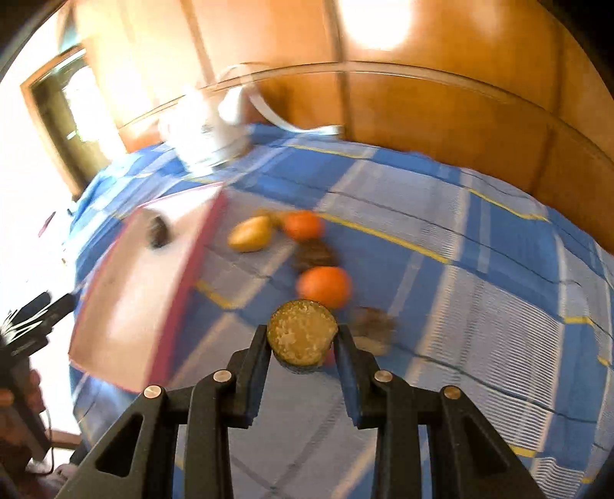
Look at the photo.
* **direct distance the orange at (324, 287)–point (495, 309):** 18 centimetres.
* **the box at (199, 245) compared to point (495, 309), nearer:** Point (495, 309).
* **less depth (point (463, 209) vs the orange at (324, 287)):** The orange at (324, 287).
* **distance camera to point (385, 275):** 22 centimetres.
